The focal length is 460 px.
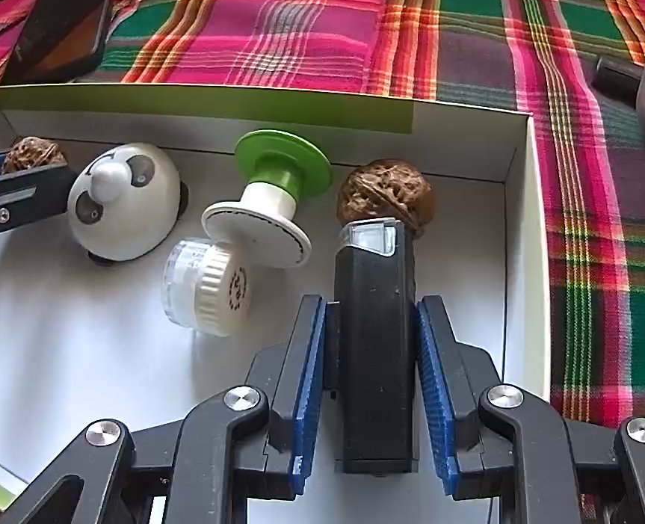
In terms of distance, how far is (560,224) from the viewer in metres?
0.15

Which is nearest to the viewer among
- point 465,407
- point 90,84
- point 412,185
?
point 465,407

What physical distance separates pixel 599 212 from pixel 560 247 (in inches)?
0.94

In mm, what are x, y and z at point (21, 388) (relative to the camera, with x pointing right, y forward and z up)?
(-108, 136, -49)

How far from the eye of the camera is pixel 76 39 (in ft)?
0.74

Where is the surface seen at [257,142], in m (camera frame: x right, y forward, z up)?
(-0.020, 0.137, 0.036)

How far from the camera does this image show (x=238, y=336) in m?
0.14

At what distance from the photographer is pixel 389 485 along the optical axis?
0.375ft

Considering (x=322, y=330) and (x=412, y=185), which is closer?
(x=322, y=330)

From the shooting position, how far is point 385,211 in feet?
0.42

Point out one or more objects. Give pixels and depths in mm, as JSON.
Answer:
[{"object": "black lighter", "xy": [374, 336], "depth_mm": 109}, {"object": "panda toy", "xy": [124, 202], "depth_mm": 146}]

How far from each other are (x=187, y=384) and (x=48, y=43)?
0.767ft

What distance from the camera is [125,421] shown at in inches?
5.09

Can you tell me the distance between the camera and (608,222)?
0.14m

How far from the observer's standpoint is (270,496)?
2.91 inches

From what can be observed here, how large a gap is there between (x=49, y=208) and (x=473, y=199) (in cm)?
15.2

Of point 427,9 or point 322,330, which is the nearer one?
point 322,330

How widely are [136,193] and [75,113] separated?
0.206 feet
